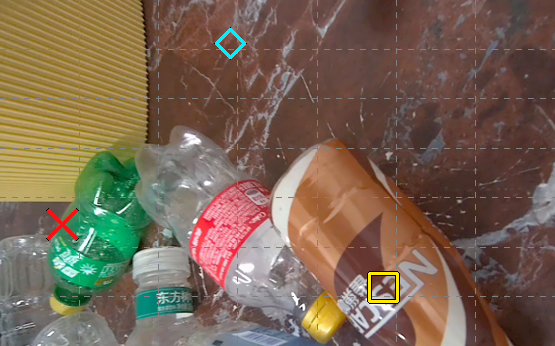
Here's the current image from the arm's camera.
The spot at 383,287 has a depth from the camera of 143 millimetres.
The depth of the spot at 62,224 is 325 millimetres.
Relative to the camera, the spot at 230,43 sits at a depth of 306 millimetres.
